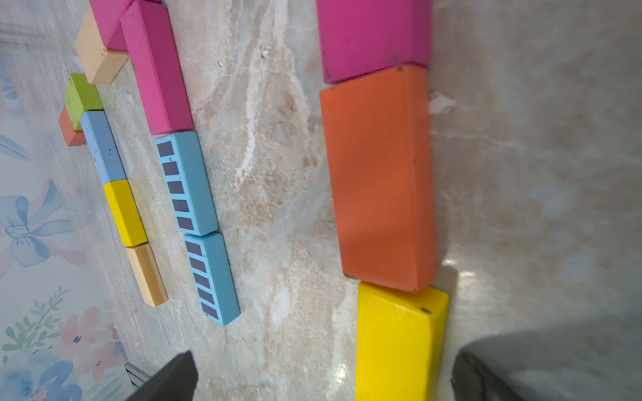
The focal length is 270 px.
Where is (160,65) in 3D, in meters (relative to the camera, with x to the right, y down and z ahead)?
(-0.088, -0.068, 0.156)

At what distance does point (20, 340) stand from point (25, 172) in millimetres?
320

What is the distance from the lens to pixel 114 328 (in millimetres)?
570

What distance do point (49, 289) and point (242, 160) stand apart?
70.5cm

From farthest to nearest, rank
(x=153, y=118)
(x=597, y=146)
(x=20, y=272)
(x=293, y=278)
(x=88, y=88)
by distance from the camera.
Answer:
(x=20, y=272) → (x=88, y=88) → (x=153, y=118) → (x=293, y=278) → (x=597, y=146)

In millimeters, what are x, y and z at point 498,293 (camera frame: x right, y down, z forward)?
(55, 27, 81)

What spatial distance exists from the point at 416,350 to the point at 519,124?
0.071 meters

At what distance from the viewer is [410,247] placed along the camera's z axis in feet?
0.263

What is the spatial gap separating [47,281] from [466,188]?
2.653 feet

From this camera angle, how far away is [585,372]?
0.071 metres

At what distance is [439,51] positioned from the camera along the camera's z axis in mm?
77

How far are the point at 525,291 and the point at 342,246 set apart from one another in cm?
5.7

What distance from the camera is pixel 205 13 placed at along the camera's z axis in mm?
139

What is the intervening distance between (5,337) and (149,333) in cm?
39.1

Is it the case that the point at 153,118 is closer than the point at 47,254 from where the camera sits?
Yes

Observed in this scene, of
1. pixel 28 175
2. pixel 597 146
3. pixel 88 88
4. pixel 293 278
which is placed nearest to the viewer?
pixel 597 146

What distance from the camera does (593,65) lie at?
59mm

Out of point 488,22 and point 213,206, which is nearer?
point 488,22

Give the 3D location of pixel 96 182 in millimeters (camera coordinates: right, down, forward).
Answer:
(-283, -20, 355)

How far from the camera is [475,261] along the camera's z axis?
0.084 m

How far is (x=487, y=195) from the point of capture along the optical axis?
0.078 m

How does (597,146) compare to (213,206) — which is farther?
(213,206)

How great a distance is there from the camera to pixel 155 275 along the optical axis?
0.282 m
